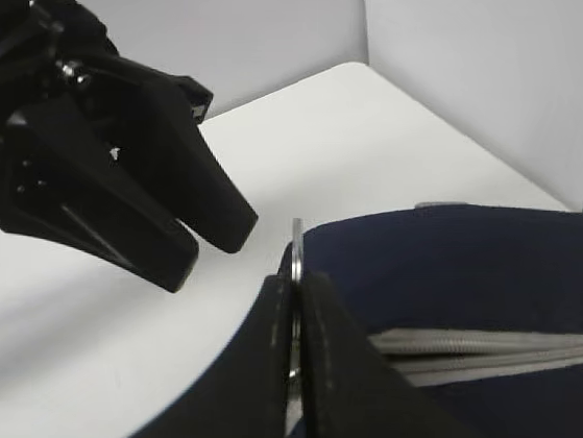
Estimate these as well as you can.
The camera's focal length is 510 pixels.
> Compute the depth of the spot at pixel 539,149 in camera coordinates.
48.8 centimeters
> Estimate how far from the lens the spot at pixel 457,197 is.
52.0 centimeters
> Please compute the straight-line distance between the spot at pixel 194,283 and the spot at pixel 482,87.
35.8 centimeters
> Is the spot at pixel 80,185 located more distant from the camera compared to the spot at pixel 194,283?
no
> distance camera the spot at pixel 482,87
52.9 centimeters
